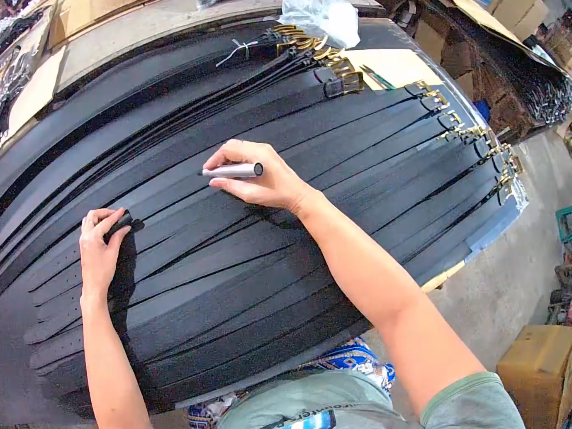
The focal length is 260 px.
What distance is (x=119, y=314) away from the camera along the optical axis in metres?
0.290

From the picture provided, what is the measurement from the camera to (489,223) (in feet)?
1.334

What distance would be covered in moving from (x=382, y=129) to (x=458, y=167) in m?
0.163

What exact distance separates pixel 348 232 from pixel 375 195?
0.116 m

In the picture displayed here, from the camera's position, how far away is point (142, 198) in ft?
1.222

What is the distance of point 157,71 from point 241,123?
0.832 ft

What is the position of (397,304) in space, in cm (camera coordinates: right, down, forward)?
(13.9, 10.7, 27.9)

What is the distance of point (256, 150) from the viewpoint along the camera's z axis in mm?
299

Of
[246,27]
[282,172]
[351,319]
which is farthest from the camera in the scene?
[246,27]

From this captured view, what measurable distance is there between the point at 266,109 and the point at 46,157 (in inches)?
19.34

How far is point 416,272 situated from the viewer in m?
0.370

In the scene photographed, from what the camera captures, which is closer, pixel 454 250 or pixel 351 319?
pixel 351 319

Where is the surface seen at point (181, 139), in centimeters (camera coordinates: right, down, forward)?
(-17.2, -13.0, 39.2)

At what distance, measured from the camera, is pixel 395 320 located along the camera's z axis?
27.8 centimetres

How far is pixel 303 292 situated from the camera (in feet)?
1.058

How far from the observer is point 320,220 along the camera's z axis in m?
0.307

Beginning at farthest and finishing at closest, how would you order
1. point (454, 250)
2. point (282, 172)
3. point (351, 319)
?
point (454, 250) → point (351, 319) → point (282, 172)

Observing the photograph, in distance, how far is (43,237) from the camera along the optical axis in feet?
1.018

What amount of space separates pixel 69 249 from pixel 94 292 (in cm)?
15.0

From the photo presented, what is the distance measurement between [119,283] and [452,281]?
142.9 centimetres

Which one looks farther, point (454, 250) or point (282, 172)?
point (454, 250)

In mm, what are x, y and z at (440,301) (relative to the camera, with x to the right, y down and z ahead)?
(860, 450, 1156)
